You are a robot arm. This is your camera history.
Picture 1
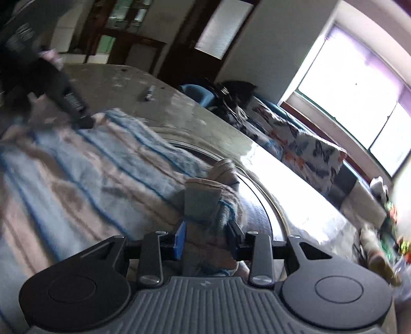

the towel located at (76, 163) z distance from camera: 0.6 feet.
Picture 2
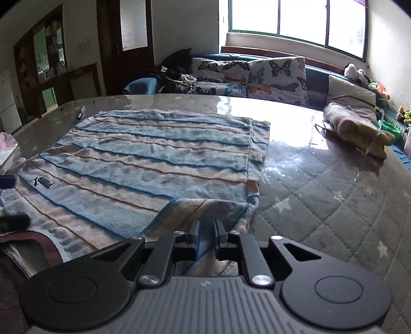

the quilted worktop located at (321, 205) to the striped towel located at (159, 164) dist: 0.7 feet.
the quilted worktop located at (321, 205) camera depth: 0.6 feet.
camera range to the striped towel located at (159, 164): 0.9 feet.
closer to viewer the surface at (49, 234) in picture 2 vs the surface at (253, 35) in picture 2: The surface at (49, 234) in picture 2.
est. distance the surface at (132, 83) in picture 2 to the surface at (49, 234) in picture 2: 5.0 feet.
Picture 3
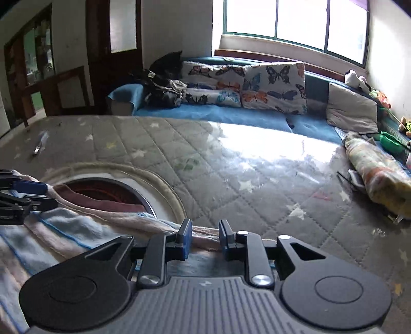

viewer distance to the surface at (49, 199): 0.6 feet.
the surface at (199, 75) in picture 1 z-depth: 7.5 feet.
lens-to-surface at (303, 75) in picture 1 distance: 7.0 feet.
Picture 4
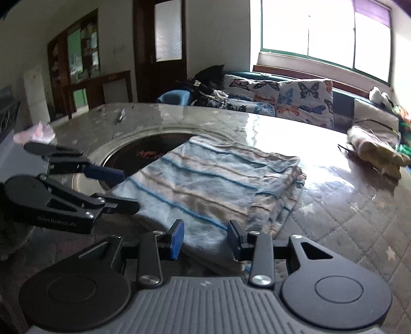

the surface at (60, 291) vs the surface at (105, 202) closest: The surface at (60, 291).
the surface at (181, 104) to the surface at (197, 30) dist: 3.9 feet.
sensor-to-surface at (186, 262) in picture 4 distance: 0.5 feet.
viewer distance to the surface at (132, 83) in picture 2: 4.4 feet.
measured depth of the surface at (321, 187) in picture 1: 5.2 feet.
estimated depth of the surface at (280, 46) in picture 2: 6.3 feet.
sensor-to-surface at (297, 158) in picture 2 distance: 0.9 feet.
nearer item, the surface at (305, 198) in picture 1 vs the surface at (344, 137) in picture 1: The surface at (305, 198) in picture 1.
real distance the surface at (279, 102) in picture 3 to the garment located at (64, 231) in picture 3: 5.5 feet.
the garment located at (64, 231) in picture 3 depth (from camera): 0.5 feet.
